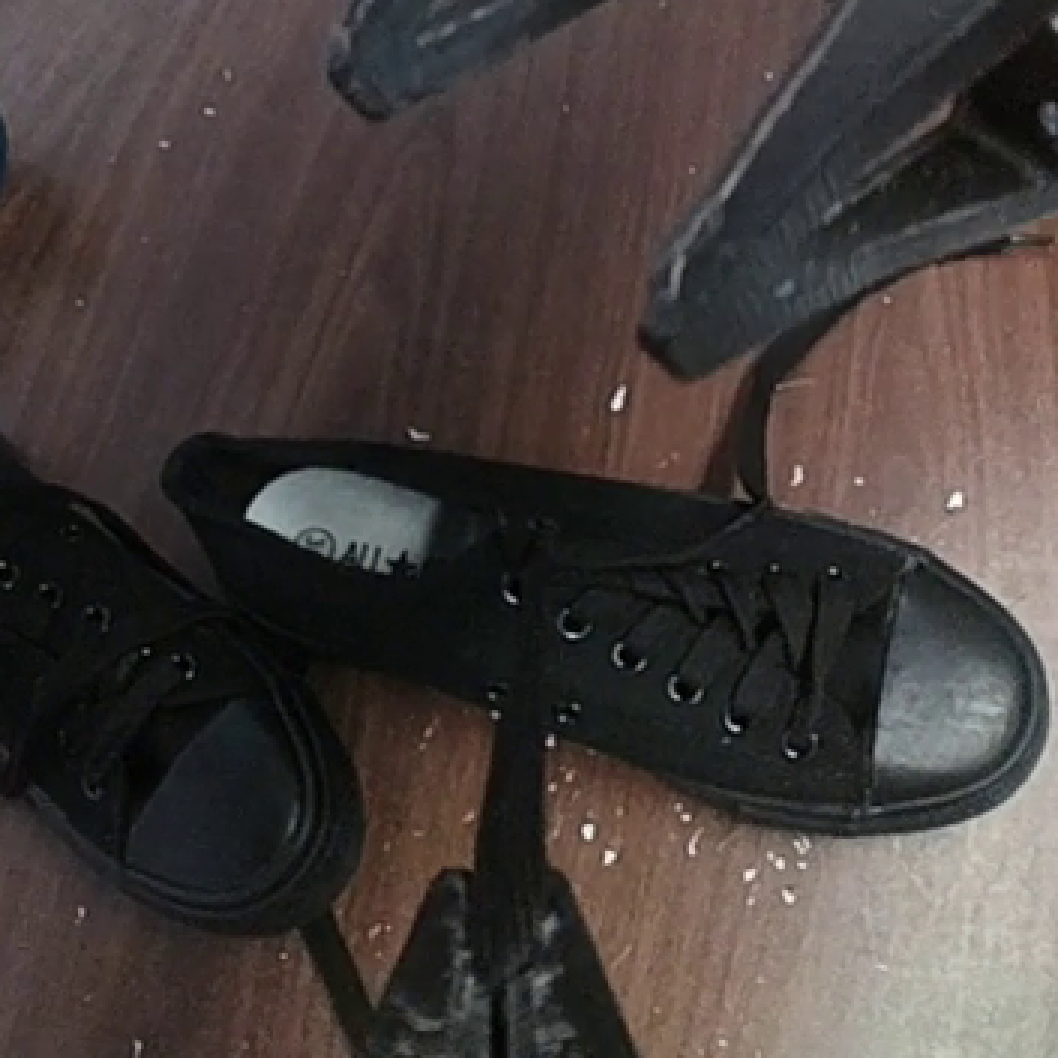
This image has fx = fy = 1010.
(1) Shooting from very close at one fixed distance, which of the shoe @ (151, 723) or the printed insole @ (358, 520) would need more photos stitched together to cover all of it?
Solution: the shoe
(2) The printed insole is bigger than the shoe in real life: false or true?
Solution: false
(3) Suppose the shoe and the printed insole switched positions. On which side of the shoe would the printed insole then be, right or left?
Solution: left
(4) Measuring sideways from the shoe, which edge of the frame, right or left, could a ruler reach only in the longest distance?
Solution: right
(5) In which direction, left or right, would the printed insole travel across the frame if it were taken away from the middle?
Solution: left
